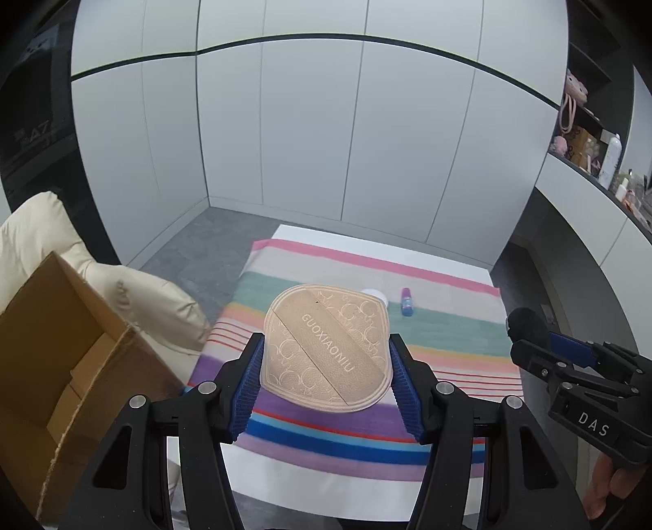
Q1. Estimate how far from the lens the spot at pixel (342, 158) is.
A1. 1084 mm

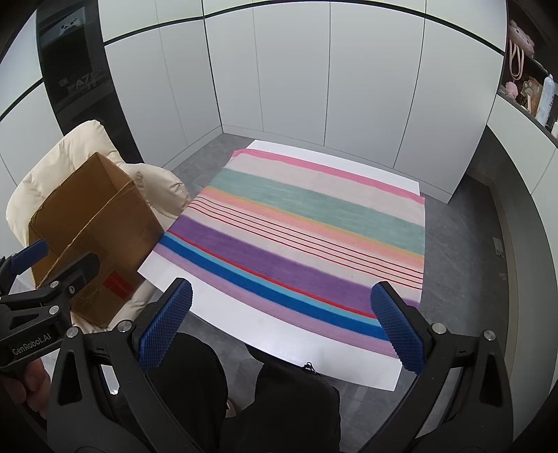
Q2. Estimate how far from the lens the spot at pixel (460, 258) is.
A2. 823 mm

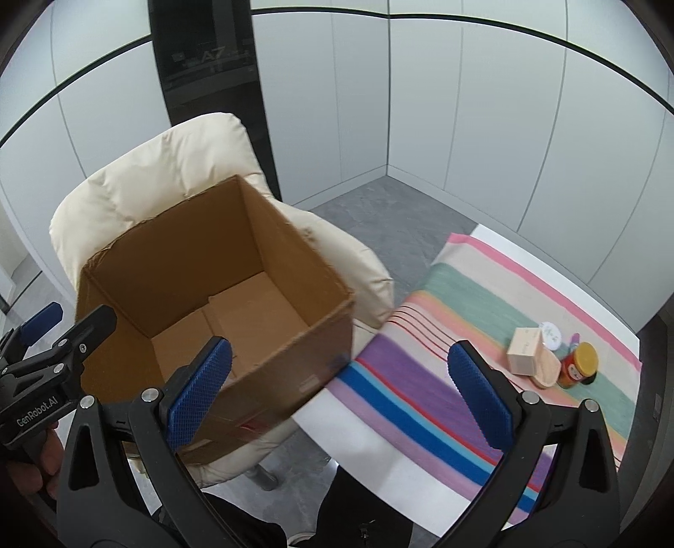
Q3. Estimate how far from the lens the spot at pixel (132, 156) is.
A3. 390 mm

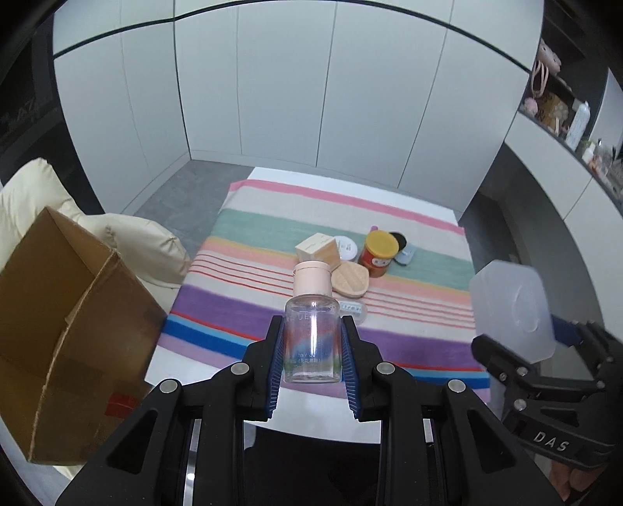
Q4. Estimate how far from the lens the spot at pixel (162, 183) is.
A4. 1250 mm

